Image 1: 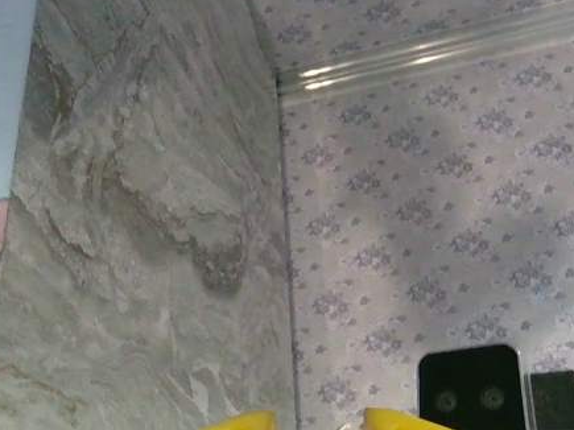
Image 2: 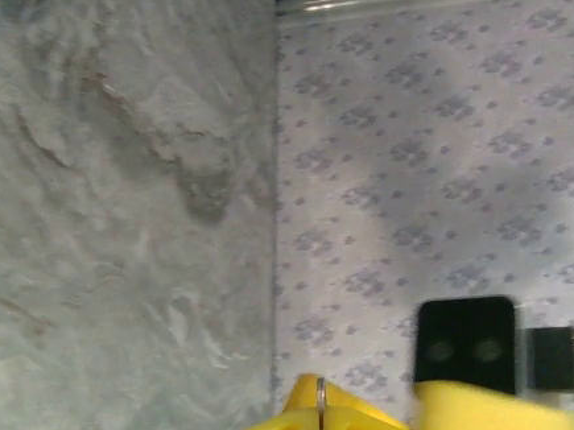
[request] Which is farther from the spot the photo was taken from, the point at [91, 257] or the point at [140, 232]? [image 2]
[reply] the point at [140, 232]
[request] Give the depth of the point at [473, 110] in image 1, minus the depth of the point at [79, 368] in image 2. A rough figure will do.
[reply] 0.48 m
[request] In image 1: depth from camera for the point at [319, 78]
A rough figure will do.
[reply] 0.81 m
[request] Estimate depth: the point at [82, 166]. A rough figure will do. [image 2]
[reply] 0.26 m
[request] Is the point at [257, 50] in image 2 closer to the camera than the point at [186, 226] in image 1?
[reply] no
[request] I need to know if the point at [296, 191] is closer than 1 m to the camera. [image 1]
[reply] yes
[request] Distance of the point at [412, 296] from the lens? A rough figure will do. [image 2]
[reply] 0.61 m
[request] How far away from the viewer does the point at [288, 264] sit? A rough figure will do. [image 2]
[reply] 0.65 m
